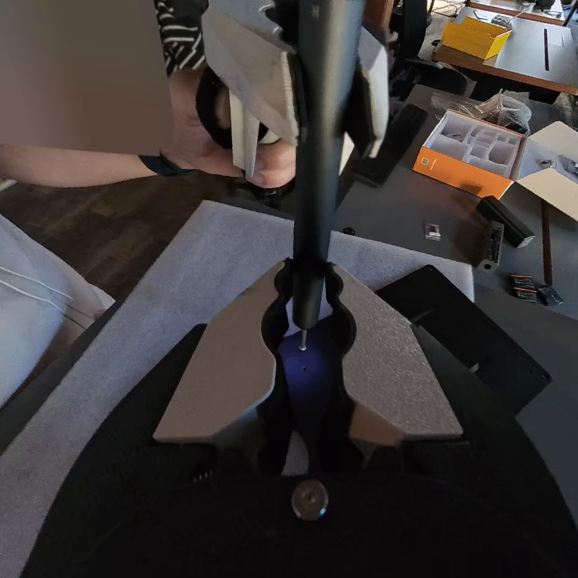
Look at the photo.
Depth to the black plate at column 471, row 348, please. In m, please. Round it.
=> The depth is 0.22 metres.
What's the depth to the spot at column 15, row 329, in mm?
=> Maybe 219 millimetres.
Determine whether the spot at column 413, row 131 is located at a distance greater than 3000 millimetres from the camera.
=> no
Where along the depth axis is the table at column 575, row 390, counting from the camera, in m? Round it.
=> It's roughly 0.21 metres from the lens.
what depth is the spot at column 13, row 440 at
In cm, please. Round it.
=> About 19 centimetres.
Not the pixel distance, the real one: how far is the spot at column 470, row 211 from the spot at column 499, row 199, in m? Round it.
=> Estimated: 0.15 metres.
